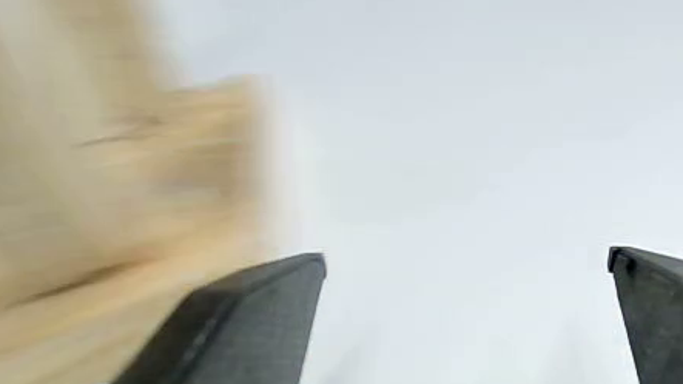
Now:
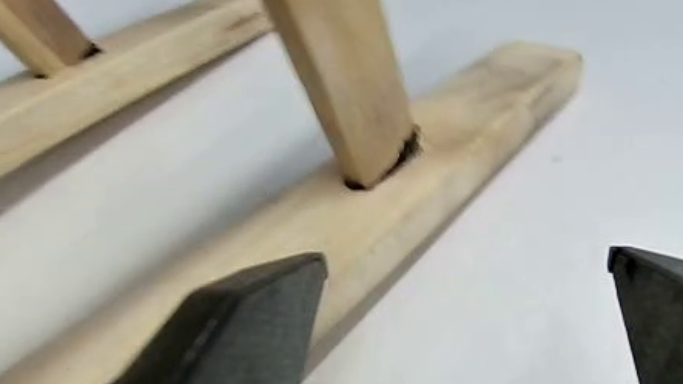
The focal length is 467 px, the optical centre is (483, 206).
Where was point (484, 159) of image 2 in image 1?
moved
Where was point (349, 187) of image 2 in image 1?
moved
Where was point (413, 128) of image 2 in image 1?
moved
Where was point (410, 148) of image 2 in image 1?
moved
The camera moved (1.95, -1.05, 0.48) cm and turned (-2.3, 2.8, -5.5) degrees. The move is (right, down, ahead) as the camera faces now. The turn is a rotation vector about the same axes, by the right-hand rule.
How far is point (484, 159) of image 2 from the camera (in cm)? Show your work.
Match in image 1: it moved, so can't triangulate
Depth ≈ 17.2 cm
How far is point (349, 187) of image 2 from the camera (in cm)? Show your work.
Match in image 1: it moved, so can't triangulate
Depth ≈ 15.5 cm
